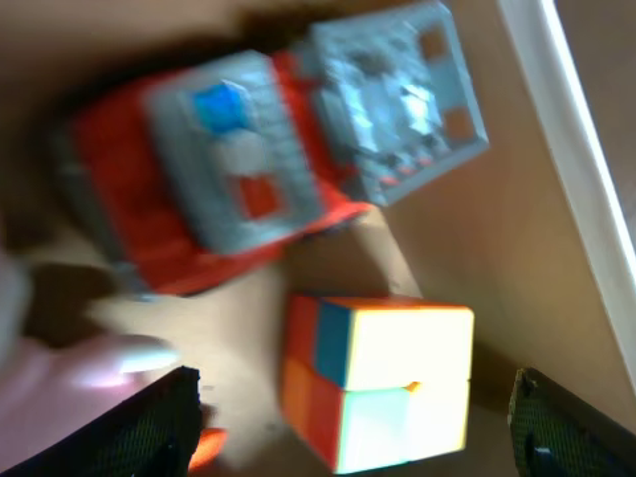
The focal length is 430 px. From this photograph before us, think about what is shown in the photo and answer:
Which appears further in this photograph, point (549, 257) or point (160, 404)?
point (549, 257)

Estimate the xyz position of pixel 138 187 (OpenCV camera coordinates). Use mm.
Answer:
(-43, -12, 107)

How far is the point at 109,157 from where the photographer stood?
10.7 cm

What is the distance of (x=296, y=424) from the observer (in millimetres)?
157

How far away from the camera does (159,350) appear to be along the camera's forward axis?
125 mm

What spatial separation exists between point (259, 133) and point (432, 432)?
0.367 ft

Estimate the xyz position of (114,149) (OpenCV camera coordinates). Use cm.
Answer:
(-4.9, -2.2, 10.7)

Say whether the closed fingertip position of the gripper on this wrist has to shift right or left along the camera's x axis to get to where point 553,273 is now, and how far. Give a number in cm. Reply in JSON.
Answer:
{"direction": "right", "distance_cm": 6.7}

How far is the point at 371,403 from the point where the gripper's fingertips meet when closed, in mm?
43

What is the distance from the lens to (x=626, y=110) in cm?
27.8

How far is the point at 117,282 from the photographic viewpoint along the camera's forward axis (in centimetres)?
14.7

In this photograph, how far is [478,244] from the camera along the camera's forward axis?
14.9 centimetres

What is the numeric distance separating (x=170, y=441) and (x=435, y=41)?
10.7 cm

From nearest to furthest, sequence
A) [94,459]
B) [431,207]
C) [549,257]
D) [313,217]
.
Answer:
1. [94,459]
2. [313,217]
3. [549,257]
4. [431,207]

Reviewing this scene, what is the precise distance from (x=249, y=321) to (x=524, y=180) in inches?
4.27

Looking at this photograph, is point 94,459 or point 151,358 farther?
point 151,358

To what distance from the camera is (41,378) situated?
4.30 inches

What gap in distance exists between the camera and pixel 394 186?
100 mm

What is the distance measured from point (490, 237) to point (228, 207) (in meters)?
0.091

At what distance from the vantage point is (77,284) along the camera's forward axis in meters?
0.142

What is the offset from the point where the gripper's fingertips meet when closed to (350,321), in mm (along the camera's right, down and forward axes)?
(4, -8, 38)

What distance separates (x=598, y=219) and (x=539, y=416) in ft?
0.184

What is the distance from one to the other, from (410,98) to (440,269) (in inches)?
3.68

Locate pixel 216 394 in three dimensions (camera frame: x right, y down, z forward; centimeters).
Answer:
(-3.7, 5.7, 16.1)

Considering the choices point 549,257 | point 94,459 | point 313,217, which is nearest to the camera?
point 94,459

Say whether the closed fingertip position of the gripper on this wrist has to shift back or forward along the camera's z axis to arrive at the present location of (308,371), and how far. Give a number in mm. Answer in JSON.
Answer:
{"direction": "forward", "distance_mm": 58}
